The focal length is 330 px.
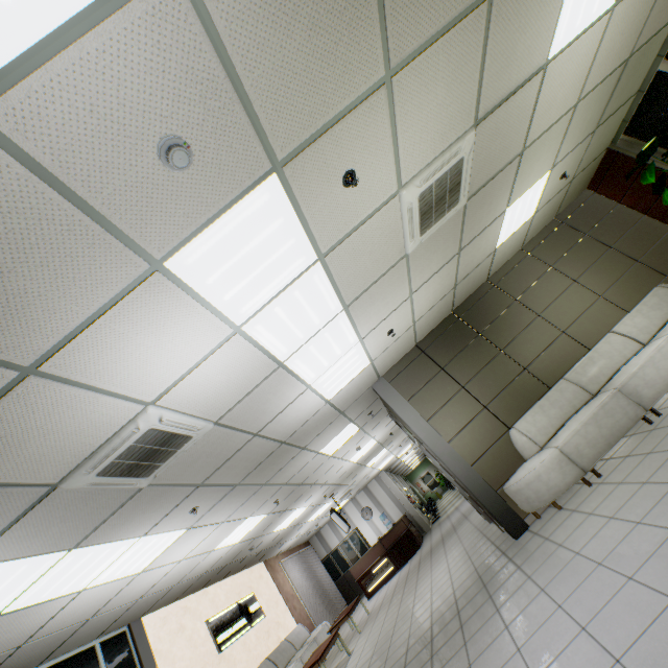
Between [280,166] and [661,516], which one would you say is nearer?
[280,166]

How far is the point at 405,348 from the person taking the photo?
6395 mm

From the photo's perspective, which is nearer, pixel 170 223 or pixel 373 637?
pixel 170 223

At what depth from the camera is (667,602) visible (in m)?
2.02

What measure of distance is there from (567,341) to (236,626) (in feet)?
34.5

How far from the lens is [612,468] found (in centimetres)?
439

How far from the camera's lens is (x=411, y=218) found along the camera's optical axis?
11.5 feet

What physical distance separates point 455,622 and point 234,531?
4733 mm

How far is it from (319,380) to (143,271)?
313 cm

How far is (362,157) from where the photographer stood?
2.61 m

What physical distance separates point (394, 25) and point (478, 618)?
5682mm

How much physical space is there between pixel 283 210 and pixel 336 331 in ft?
6.55

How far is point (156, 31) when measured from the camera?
1.43 metres

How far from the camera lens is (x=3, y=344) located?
1854 mm

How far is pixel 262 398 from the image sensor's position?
4121 millimetres

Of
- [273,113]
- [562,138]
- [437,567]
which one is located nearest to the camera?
[273,113]

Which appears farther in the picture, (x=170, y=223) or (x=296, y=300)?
(x=296, y=300)

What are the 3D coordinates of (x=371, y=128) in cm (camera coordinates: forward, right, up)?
(248, 28, 153)

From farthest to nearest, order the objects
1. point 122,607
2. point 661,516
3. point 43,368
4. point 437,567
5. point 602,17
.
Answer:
point 437,567, point 122,607, point 602,17, point 661,516, point 43,368

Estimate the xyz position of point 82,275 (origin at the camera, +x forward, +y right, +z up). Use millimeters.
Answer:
(1878, -1411, 332)

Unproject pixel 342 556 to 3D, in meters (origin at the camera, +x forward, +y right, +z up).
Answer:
(15.49, 0.41, -10.34)

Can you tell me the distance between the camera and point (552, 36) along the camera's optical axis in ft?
10.3

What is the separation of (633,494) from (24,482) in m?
5.53
